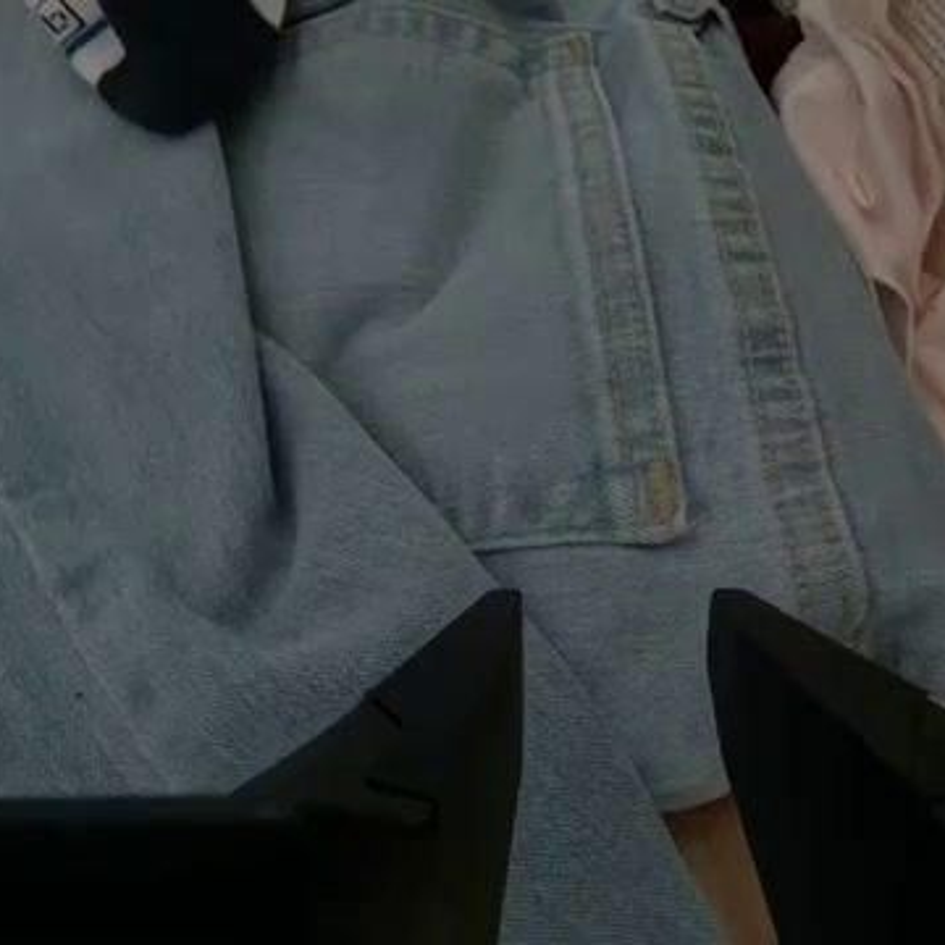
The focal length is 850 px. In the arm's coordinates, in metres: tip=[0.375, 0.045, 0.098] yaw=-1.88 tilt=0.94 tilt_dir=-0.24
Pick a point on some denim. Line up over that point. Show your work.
Denim: pixel (418, 342)
Spot straight below the gripper: (617, 730)
Error right in the image ~ -0.038 m
Error up in the image ~ 0.079 m
Image right, in the arm's axes = (cos(yaw), sin(yaw)) = (cos(-1.88), sin(-1.88)) = (-0.304, -0.953)
Image up, in the arm's axes = (-sin(yaw), cos(yaw)) = (0.953, -0.304)
Move = error right * image right + error up * image up = -0.038 * (-0.304, -0.953) + 0.079 * (0.953, -0.304) = (0.087, 0.012) m
Goal = tip + move = (0.375, 0.045) + (0.087, 0.012) = (0.462, 0.057) m
Distance to move = sqrt(0.087**2 + 0.012**2) = 0.088 m
Lined up before moving (within 0.02 m)? 0.088 >= 0.02, so no
